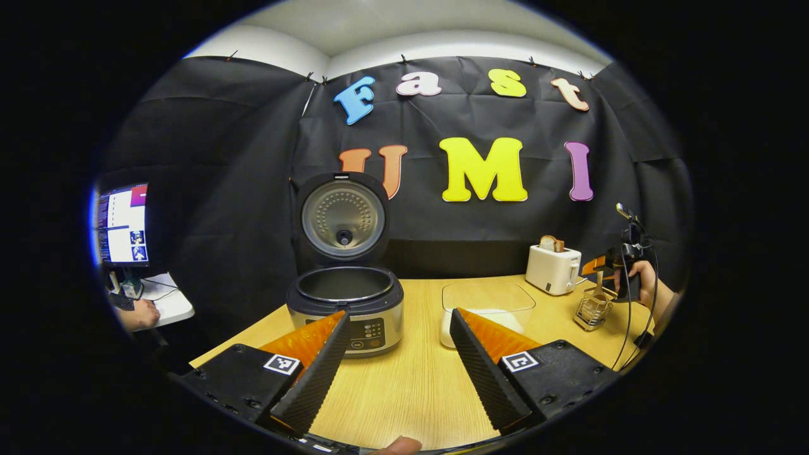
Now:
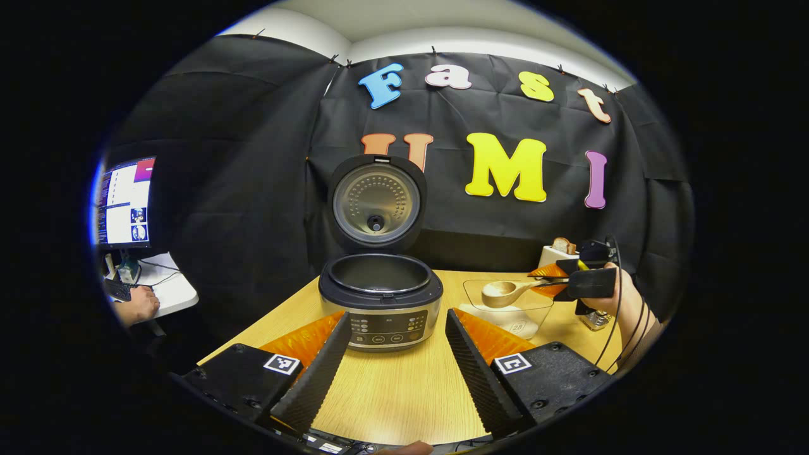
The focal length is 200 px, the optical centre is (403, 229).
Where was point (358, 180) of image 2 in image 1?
[323, 197]
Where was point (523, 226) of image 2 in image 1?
[505, 228]
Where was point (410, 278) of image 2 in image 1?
[375, 287]
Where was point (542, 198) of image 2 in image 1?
[523, 197]
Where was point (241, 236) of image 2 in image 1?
[233, 255]
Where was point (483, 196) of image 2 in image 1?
[461, 201]
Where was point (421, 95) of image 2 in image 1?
[393, 106]
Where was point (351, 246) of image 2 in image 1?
[324, 261]
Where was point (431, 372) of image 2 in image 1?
[397, 379]
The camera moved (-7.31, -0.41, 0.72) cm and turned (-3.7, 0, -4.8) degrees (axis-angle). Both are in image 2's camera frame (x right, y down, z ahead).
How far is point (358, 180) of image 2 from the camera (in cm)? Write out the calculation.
Match in image 1: (323, 197)
Lens distortion: too large to triangulate
Estimated depth ≈ 38.8 cm
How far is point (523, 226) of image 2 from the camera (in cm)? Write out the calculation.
Match in image 1: (505, 228)
Lens distortion: too large to triangulate
Estimated depth ≈ 65.8 cm
